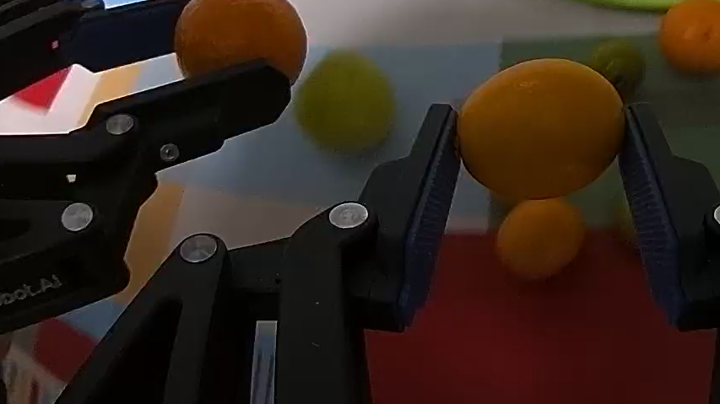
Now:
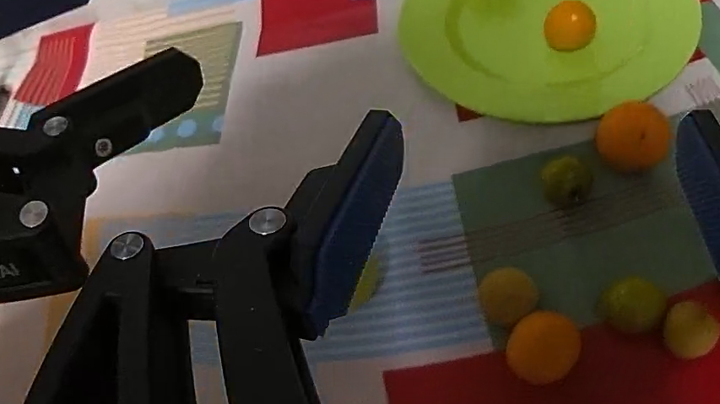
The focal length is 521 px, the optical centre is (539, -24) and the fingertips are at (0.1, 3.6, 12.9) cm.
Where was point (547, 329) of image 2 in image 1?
[545, 221]
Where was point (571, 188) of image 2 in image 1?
[617, 74]
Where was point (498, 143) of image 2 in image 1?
[558, 18]
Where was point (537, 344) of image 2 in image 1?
[529, 235]
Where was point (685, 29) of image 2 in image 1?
out of view
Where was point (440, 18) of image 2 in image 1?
out of view
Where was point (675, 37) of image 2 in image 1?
out of view
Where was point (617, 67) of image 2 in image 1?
out of view
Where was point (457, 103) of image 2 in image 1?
out of view
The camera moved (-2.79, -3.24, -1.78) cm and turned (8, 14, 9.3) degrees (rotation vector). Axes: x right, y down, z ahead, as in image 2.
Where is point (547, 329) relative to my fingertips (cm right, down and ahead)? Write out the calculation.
In image 1: (545, 221)
Lens distortion: significant, but it mostly cancels in the depth
Without the rotation = (545, 221) rotated by (-8, -14, -9.3) degrees = (462, 329)
Disparity in x = 462 - 547 = -85 px
Pixels from centre = 462 - 539 = -77 px
Depth = (focal length * move right - pixels from centre * move ahead) / disparity = (521 * (-2.79) - (-77) * (-1.78)) / (-85) = (-1453.59 - 137.06) / (-85) = -1590.65 / (-85) = 18.7 cm
Right of the camera: about 0.3 cm
Down from the camera: about 15.2 cm
Offset = (right, down, depth) - fingertips = (0.3, 15.2, 18.7) - (0.1, 3.6, 12.9) = (0.2, 11.6, 5.8) cm
Between the fingers? no
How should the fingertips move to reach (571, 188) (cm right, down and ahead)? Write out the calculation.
In image 1: (617, 74)
Lens distortion: small
Without the rotation = (617, 74) rotated by (-8, -14, -9.3) degrees = (511, 146)
Disparity in x = 511 - 571 = -60 px
Pixels from centre = 511 - 539 = -28 px
Depth = (focal length * move right - pixels from centre * move ahead) / disparity = (521 * (-2.79) - (-28) * (-1.78)) / (-60) = (-1453.59 - 49.84) / (-60) = -1503.43 / (-60) = 25.1 cm
Right of the camera: about 1.6 cm
Down from the camera: about 10.8 cm
Offset = (right, down, depth) - fingertips = (1.6, 10.8, 25.1) - (0.1, 3.6, 12.9) = (1.5, 7.2, 12.2) cm
Between the fingers? no
